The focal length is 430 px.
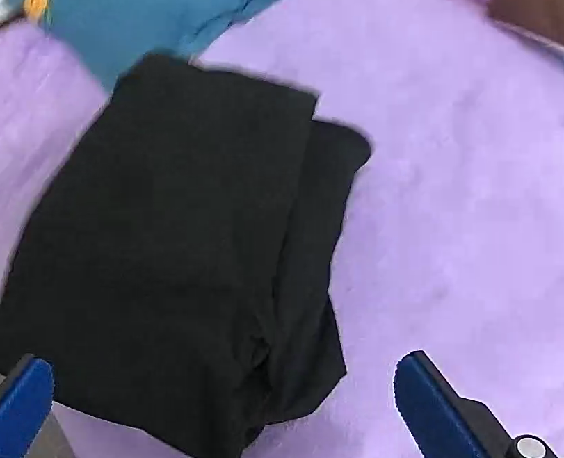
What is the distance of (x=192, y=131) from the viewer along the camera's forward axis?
1.198 feet

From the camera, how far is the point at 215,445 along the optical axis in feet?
0.85

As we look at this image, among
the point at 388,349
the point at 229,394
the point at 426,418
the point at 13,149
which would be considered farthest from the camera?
the point at 13,149

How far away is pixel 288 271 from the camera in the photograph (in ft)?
1.02

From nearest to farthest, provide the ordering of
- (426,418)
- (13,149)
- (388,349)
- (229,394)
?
(426,418), (229,394), (388,349), (13,149)

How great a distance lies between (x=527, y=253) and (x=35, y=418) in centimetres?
48.4

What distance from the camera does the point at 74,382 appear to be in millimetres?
274

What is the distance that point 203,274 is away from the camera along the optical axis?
0.990ft

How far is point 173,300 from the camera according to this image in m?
0.30

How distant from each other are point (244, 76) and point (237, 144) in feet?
0.28

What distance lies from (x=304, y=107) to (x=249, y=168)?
78 millimetres

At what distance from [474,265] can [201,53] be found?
48.2cm

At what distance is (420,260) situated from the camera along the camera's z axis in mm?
431

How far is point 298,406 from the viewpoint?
303mm

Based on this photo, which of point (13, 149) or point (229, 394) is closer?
point (229, 394)

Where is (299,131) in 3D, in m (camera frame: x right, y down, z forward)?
(0.015, -0.082, 0.353)

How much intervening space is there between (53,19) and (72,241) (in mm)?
510

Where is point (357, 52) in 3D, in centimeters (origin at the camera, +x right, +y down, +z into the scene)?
(11.6, -26.1, 59.1)

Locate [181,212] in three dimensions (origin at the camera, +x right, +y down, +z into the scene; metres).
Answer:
(-0.079, -0.013, 0.329)

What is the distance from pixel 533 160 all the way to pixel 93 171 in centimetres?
52.4

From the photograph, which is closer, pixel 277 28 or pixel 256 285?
pixel 256 285

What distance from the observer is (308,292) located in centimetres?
30.9

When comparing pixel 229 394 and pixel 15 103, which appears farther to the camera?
pixel 15 103
